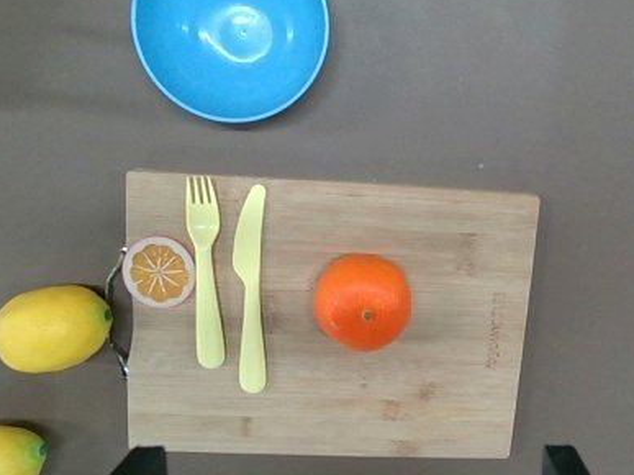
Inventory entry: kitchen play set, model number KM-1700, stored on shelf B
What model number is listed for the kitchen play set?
KM-1700
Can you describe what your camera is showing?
A wooden cutting board holds a pale yellow fork and knife, an orange fruit and a citrus slice, with a blue bowl above it and two lemons to the left.
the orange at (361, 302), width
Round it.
About 7cm
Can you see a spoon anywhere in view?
No, there isn't one.
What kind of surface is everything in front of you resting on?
Everything is on a plain grey surface, like a tabletop.
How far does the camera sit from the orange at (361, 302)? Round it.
About 47cm
